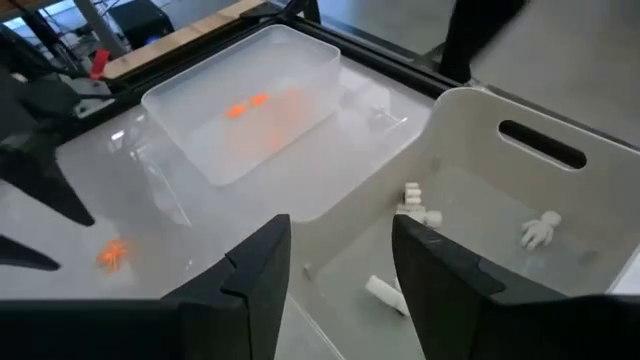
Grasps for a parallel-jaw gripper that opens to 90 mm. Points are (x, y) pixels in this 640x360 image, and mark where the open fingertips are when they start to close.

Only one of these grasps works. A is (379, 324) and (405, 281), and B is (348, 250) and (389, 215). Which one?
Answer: A

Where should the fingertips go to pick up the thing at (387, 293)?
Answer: [[372, 317], [399, 280]]

